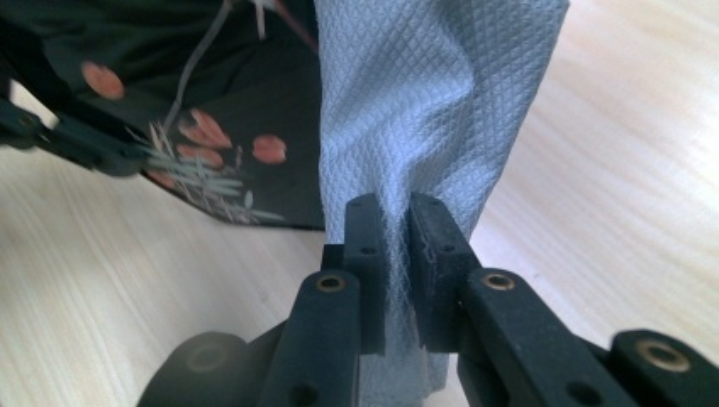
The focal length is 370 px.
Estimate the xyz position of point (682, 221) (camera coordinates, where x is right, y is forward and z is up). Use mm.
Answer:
(196, 221, -11)

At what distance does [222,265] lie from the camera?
0.764 feet

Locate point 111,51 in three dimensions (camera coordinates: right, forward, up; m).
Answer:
(-0.090, 0.133, 0.055)

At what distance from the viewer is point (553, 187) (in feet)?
0.78

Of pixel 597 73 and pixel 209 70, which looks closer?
pixel 209 70

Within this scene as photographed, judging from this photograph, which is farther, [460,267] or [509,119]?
[509,119]

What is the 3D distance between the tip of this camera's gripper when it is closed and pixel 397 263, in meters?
0.02

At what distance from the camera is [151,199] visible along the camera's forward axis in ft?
0.84

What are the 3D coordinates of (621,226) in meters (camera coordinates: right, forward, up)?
(0.160, 0.223, -0.014)

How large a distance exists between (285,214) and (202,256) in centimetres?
6.6

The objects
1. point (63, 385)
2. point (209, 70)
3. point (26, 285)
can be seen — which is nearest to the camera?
point (209, 70)

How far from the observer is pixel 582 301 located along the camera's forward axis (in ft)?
0.69

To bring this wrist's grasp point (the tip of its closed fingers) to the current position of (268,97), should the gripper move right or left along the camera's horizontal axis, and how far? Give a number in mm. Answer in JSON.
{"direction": "left", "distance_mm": 44}

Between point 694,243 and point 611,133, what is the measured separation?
3.24 inches

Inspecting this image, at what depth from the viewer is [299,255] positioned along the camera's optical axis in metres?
0.23

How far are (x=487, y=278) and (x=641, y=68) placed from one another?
28.7 cm

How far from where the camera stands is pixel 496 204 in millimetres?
235

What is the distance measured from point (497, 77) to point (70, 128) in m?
0.18

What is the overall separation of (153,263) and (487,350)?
0.768ft

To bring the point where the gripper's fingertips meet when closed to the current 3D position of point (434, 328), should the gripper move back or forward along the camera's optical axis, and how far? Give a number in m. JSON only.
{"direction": "back", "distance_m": 0.034}

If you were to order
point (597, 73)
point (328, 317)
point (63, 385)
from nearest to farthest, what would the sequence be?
point (328, 317) < point (63, 385) < point (597, 73)

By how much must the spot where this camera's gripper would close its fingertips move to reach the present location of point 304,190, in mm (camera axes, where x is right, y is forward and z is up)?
(-38, 84, 13)

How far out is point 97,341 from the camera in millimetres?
221

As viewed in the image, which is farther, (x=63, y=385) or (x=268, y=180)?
(x=63, y=385)

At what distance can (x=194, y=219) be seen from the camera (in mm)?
247

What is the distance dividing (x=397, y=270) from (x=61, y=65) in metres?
0.15

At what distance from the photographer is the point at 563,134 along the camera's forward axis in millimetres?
250
